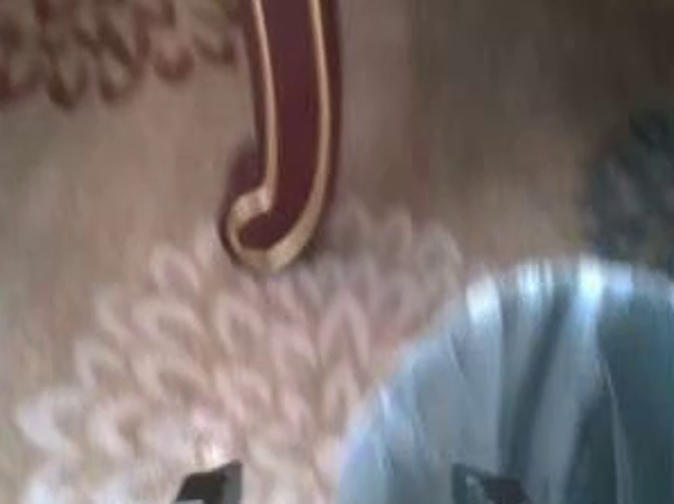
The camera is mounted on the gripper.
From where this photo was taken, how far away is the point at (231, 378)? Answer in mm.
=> Roughly 596 millimeters from the viewpoint.
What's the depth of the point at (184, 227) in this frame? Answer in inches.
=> Maybe 27.6 inches.
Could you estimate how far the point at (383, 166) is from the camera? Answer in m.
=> Close to 0.785 meters.
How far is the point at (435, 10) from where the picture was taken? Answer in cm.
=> 98.7 centimeters from the camera.
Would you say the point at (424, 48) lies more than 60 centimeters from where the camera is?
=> Yes
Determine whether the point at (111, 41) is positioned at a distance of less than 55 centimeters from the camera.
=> No
